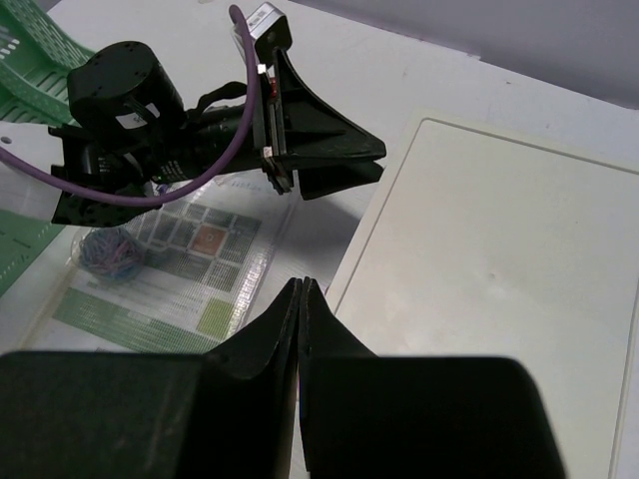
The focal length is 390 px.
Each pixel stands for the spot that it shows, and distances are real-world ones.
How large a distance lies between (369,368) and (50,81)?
714 mm

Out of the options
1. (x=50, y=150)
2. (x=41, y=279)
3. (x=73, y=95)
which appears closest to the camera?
(x=73, y=95)

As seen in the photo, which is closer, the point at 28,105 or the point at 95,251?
the point at 95,251

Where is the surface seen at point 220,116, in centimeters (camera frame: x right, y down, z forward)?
(-8.1, -10.4, 31.5)

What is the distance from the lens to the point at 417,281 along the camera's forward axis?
0.798 feet

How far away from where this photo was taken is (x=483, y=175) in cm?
26.9

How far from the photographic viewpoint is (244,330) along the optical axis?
0.095 meters

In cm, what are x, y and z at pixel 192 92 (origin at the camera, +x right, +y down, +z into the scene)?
(-18.6, -22.3, 56.7)

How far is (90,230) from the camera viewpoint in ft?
1.488

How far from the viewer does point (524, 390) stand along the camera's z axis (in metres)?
0.033

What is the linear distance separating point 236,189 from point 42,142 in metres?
0.213

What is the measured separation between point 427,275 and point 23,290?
473 mm

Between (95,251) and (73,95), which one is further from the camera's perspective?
(95,251)

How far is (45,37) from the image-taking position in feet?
1.708

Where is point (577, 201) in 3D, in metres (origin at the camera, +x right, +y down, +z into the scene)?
(0.168, -0.029, 0.252)

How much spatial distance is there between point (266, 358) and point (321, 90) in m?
0.519

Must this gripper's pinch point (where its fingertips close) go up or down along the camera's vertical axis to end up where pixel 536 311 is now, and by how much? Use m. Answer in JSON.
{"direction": "down", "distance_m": 0.022}

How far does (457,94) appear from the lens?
507 mm

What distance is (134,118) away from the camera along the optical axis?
0.273m

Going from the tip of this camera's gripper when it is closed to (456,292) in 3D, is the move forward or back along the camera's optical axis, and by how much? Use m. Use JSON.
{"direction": "forward", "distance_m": 0.088}

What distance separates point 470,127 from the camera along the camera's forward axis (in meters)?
0.285

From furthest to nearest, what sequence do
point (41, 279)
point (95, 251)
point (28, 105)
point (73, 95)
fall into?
point (28, 105) → point (41, 279) → point (95, 251) → point (73, 95)

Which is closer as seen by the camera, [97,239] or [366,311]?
[366,311]

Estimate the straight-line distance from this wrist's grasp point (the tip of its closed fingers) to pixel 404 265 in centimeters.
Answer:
11.6

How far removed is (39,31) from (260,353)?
25.44 inches

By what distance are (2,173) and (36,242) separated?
0.230 m

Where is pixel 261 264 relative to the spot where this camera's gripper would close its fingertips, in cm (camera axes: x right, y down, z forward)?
(-5.8, 0.5, 28.2)
